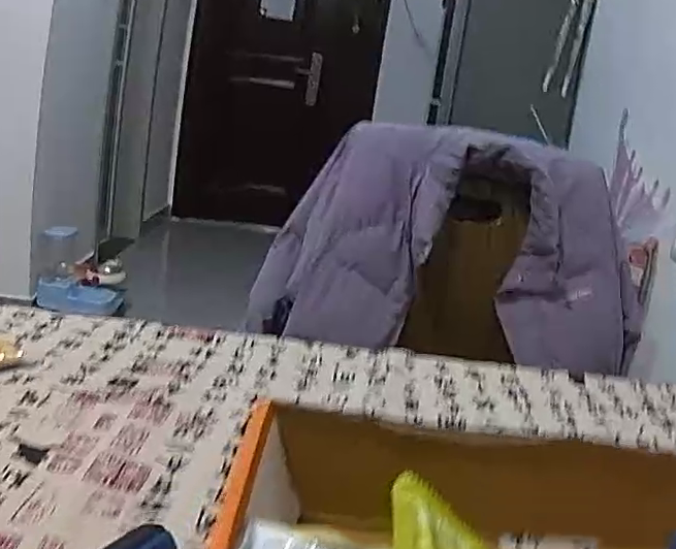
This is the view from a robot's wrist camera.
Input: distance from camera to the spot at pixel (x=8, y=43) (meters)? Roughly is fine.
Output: 2.5 metres
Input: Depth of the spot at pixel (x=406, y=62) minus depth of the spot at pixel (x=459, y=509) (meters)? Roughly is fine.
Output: 4.2 metres
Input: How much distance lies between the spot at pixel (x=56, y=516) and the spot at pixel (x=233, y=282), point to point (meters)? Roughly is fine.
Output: 3.2 metres
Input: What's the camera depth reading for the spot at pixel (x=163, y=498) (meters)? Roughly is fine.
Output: 0.4 metres
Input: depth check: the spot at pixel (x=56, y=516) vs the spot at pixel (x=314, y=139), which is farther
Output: the spot at pixel (x=314, y=139)
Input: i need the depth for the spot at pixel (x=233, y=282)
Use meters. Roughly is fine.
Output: 3.5 metres
